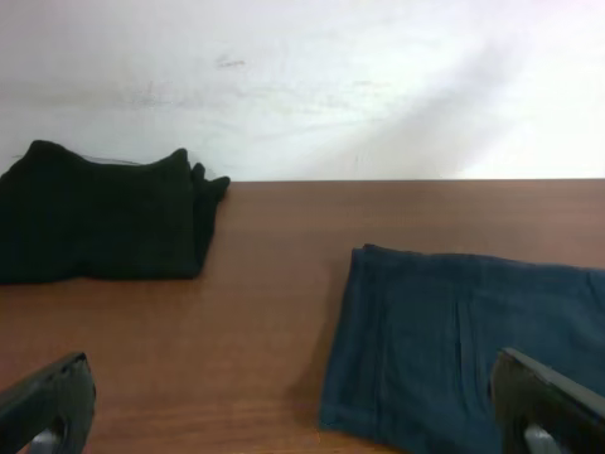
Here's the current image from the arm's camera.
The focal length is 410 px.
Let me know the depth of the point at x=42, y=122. The point at x=42, y=122 sits about 567 mm away.
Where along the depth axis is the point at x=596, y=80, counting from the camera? Approximately 602 mm.
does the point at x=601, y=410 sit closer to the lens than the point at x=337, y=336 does yep
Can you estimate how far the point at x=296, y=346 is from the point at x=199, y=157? I'd say 370 mm.
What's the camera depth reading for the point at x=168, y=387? Estimated at 297 mm.
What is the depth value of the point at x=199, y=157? Somewhere near 609 mm.
